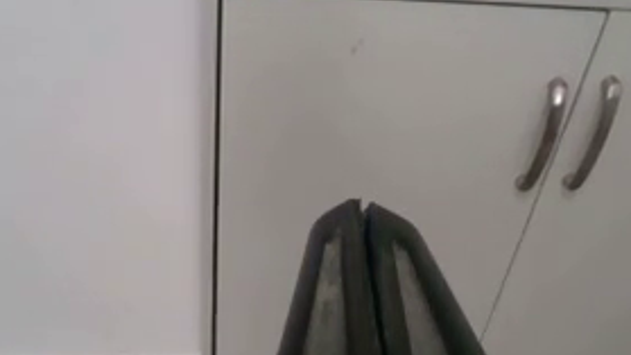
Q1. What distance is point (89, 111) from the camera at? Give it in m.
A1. 0.73

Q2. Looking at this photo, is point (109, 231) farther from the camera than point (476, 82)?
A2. Yes

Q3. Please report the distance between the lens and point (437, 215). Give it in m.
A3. 0.51

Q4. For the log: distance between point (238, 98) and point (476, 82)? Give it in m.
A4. 0.14

